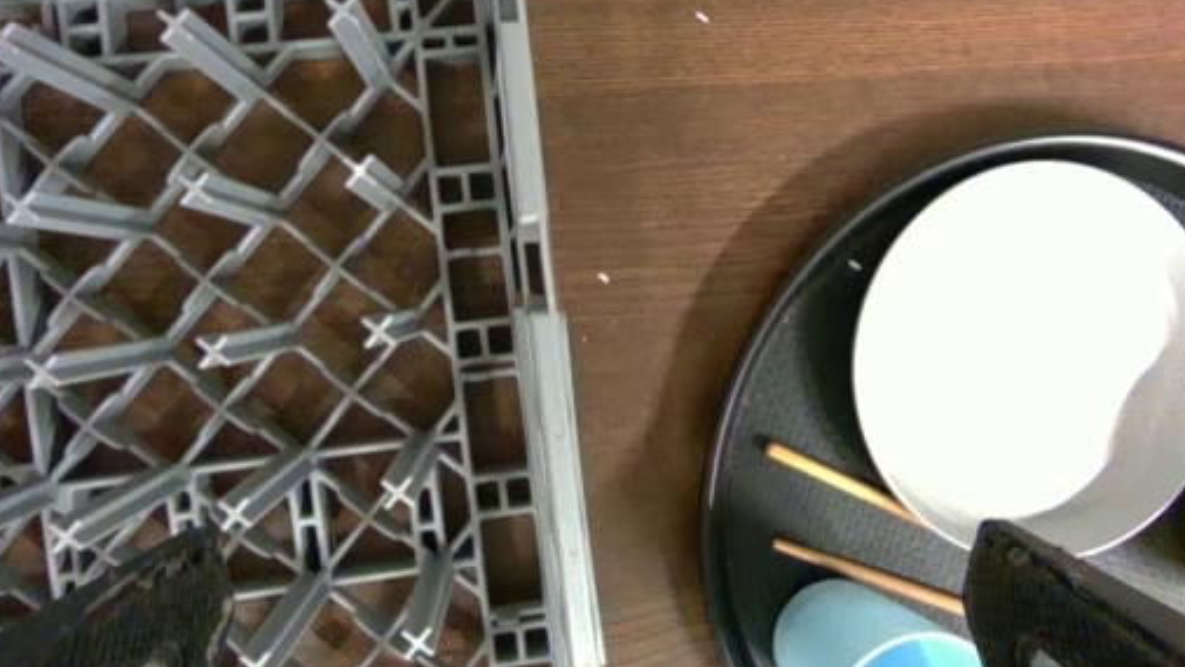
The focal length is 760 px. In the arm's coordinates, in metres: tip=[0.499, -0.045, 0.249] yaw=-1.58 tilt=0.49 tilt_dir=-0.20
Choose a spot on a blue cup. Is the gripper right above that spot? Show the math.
Blue cup: at (879, 644)
Going straight down, the gripper lands at: (551, 410)
Offset right in the image ≈ 0.122 m
Offset up in the image ≈ -0.089 m
Image right, in the arm's axes = (cos(yaw), sin(yaw)) = (cos(-1.58), sin(-1.58)) = (-0.009, -1.000)
Image up, in the arm's axes = (-sin(yaw), cos(yaw)) = (1.000, -0.009)
Move = offset right × image right + offset up × image up = 0.122 × (-0.009, -1.000) + (-0.089) × (1.000, -0.009) = (-0.090, -0.121) m
Goal = tip + move = (0.499, -0.045) + (-0.090, -0.121) = (0.409, -0.166) m
Length of the move = √((-0.090)² + (-0.121)²) = 0.151 m
Lined up (within 0.02 m)? 0.151 ≥ 0.02, so no
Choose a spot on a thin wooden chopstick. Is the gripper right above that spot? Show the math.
Thin wooden chopstick: at (865, 574)
Going straight down, the gripper lands at: (551, 410)
Offset right in the image ≈ 0.153 m
Offset up in the image ≈ -0.091 m
Image right, in the arm's axes = (cos(yaw), sin(yaw)) = (cos(-1.58), sin(-1.58)) = (-0.009, -1.000)
Image up, in the arm's axes = (-sin(yaw), cos(yaw)) = (1.000, -0.009)
Move = offset right × image right + offset up × image up = 0.153 × (-0.009, -1.000) + (-0.091) × (1.000, -0.009) = (-0.092, -0.152) m
Goal = tip + move = (0.499, -0.045) + (-0.092, -0.152) = (0.407, -0.197) m
Length of the move = √((-0.092)² + (-0.152)²) = 0.178 m
Lined up (within 0.02 m)? 0.178 ≥ 0.02, so no
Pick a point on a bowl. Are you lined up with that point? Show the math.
Bowl: at (1040, 349)
Going straight down, the gripper lands at: (551, 410)
Offset right in the image ≈ 0.241 m
Offset up in the image ≈ 0.016 m
Image right, in the arm's axes = (cos(yaw), sin(yaw)) = (cos(-1.58), sin(-1.58)) = (-0.009, -1.000)
Image up, in the arm's axes = (-sin(yaw), cos(yaw)) = (1.000, -0.009)
Move = offset right × image right + offset up × image up = 0.241 × (-0.009, -1.000) + 0.016 × (1.000, -0.009) = (0.014, -0.241) m
Goal = tip + move = (0.499, -0.045) + (0.014, -0.241) = (0.513, -0.286) m
Length of the move = √(0.014² + (-0.241)²) = 0.241 m
Lined up (within 0.02 m)? 0.241 ≥ 0.02, so no
